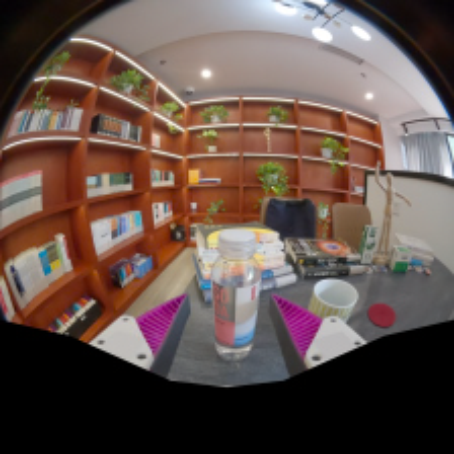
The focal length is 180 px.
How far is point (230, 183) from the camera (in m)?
2.475
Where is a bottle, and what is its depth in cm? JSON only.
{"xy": [236, 274], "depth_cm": 16.0}
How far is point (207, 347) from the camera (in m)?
0.231
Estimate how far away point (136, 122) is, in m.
1.508
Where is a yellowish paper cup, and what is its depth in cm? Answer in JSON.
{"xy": [329, 296], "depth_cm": 24.9}
